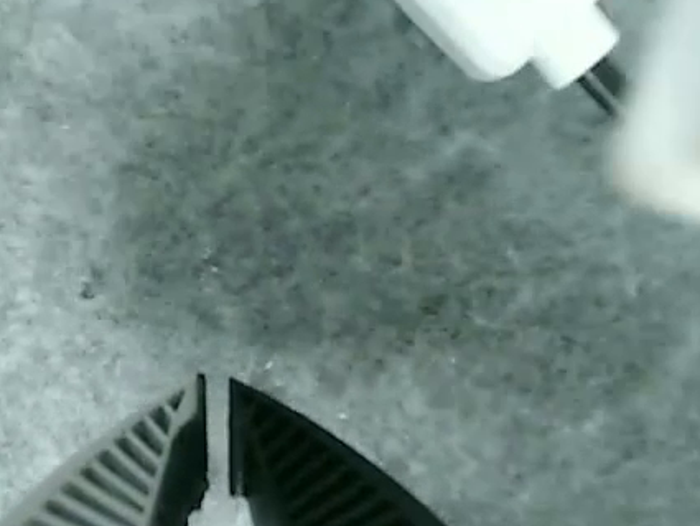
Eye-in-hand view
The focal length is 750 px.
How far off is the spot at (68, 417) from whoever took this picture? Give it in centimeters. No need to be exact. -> approx. 13 centimeters
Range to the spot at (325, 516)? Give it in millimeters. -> approx. 95 millimeters
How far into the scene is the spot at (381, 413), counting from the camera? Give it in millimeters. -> approx. 125 millimeters
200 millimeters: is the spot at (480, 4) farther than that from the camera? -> no
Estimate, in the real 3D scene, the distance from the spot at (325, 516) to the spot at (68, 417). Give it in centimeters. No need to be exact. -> approx. 6 centimeters
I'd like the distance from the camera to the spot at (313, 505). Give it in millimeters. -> approx. 97 millimeters
